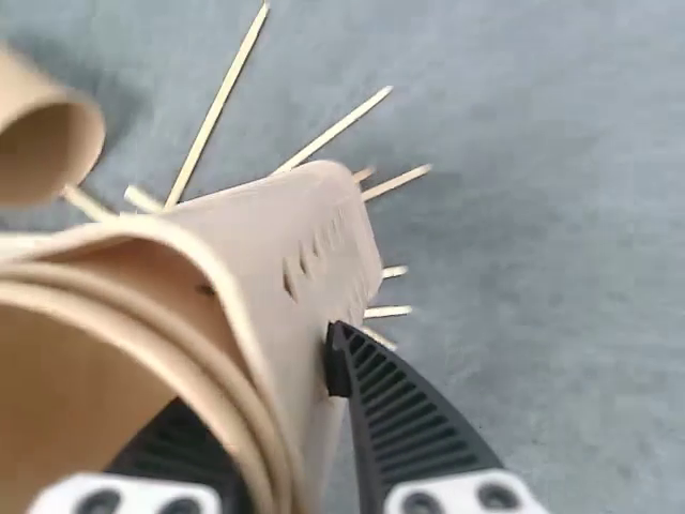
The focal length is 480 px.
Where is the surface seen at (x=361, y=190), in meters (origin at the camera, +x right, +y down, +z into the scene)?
(0.005, -0.045, 0.317)

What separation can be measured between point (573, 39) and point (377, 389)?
1.141 ft

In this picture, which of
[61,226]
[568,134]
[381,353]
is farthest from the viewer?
[568,134]

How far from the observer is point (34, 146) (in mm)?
286

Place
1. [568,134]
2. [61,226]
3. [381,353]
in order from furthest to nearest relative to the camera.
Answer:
1. [568,134]
2. [61,226]
3. [381,353]

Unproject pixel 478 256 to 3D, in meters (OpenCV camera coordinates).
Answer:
(0.086, -0.001, 0.331)

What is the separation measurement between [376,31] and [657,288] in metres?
0.271

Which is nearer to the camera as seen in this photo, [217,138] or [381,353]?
[381,353]

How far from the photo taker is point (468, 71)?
0.339 m

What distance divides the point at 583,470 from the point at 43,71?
432mm

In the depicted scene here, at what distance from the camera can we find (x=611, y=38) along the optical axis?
1.179 feet

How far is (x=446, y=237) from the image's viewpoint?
0.328m

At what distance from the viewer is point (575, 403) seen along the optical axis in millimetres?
332

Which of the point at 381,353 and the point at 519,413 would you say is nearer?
the point at 381,353

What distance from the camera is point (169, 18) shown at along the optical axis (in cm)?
30.9

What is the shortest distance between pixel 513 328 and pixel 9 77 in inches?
12.83

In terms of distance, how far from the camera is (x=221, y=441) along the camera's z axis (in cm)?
8.6

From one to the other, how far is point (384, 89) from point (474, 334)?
6.97 inches

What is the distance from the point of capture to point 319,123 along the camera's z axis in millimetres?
320

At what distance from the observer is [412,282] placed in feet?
1.055

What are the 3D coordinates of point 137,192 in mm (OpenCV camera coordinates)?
(-133, -40, 298)

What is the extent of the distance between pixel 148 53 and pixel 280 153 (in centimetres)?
10.3

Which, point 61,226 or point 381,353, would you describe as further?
point 61,226
